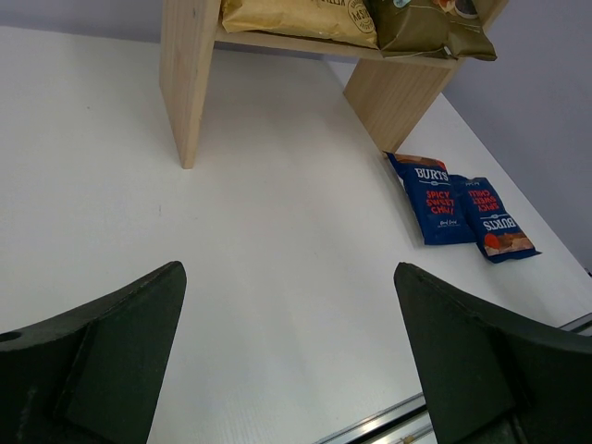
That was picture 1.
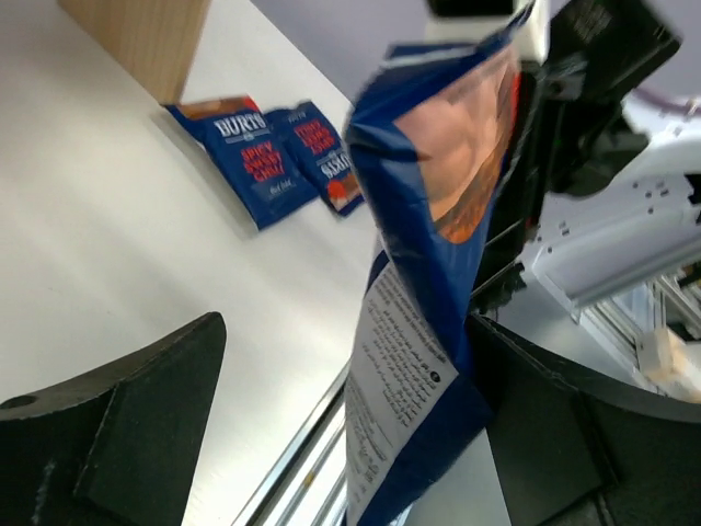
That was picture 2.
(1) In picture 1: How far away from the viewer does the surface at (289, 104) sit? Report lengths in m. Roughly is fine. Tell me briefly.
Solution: 0.70 m.
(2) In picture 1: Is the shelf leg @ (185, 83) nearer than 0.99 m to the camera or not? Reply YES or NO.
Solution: YES
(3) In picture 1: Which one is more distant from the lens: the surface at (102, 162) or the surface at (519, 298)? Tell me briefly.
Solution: The surface at (519, 298) is further.
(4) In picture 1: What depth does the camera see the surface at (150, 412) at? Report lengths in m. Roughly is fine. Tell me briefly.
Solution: Somewhere near 0.11 m.
